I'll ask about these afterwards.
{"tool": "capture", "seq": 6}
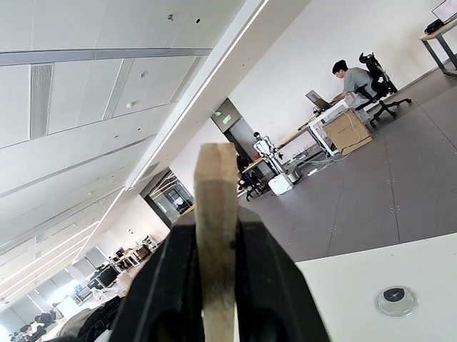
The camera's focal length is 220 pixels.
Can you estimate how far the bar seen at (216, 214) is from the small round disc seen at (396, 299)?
About 41.3 centimeters.
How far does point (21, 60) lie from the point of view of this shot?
About 151.6 centimeters.
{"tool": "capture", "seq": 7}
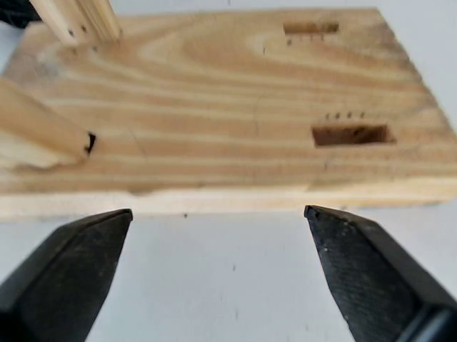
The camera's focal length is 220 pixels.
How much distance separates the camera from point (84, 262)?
About 6.7 centimeters.
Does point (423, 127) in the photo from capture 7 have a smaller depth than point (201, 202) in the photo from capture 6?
No.
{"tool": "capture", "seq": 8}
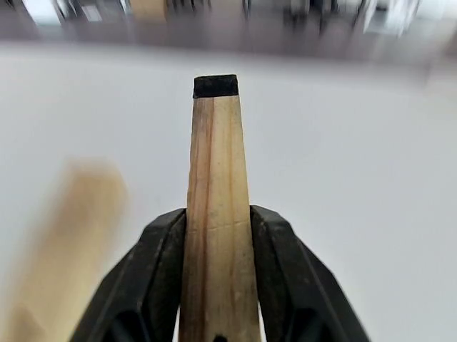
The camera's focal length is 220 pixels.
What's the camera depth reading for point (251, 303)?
About 7.5 centimeters.
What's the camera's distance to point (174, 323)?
About 7.4 centimeters.
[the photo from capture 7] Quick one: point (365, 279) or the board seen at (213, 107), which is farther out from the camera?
The board seen at (213, 107).
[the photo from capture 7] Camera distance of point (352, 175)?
About 11.3 centimeters.
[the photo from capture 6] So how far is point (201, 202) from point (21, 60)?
About 225.4 centimeters.
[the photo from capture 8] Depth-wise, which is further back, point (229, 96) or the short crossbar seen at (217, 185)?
Point (229, 96).
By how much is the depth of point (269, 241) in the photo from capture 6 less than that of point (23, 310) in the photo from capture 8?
5.6 centimeters.
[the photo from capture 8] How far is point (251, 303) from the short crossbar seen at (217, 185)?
About 4.9 centimeters.
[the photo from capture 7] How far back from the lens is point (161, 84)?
About 14.5 centimeters.
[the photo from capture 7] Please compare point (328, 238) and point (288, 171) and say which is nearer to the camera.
Point (328, 238).
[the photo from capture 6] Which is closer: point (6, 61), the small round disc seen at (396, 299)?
The small round disc seen at (396, 299).
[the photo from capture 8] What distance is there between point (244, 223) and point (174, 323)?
About 4.3 centimeters.
